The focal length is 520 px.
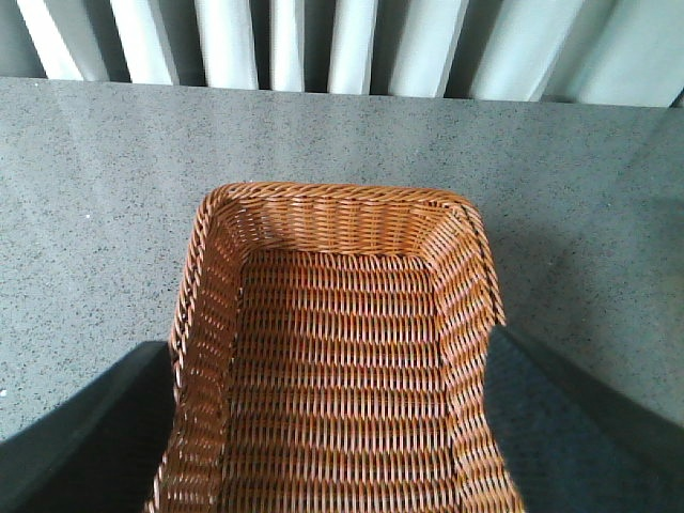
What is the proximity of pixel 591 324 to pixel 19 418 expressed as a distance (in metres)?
0.48

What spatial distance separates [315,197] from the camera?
459 millimetres

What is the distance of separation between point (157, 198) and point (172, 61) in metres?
0.18

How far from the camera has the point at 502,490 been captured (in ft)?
1.11

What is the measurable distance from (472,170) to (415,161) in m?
0.07

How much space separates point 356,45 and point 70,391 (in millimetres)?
444

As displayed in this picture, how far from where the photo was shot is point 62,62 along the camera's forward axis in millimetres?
598

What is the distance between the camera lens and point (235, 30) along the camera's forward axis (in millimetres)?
575

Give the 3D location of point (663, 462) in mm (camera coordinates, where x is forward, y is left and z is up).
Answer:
(64, -39, -28)

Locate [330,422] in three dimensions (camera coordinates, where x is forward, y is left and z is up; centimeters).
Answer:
(39.4, 0.9, -14.2)

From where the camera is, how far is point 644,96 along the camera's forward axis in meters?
0.66

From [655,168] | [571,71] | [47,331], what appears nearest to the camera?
[47,331]

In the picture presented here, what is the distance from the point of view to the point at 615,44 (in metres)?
0.62

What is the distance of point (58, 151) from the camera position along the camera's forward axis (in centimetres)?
55.4

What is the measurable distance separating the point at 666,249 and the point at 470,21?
0.33 metres

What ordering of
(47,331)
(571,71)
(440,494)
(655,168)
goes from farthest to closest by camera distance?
(571,71) → (655,168) → (47,331) → (440,494)

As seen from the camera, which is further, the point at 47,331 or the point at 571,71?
the point at 571,71

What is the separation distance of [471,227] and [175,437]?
280mm

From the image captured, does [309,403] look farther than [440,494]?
Yes

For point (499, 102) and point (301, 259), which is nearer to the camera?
point (301, 259)

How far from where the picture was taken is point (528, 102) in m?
0.67

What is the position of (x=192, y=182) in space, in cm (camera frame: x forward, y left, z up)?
(54.4, 15.5, 5.2)

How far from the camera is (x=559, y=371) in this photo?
0.09m
